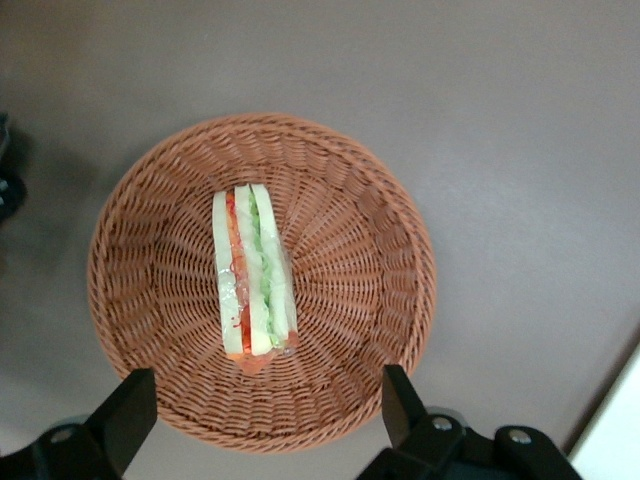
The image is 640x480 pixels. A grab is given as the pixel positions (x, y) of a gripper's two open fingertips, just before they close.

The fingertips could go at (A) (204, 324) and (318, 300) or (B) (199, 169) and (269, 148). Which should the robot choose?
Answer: A

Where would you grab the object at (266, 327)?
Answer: [[201, 306], [309, 271]]

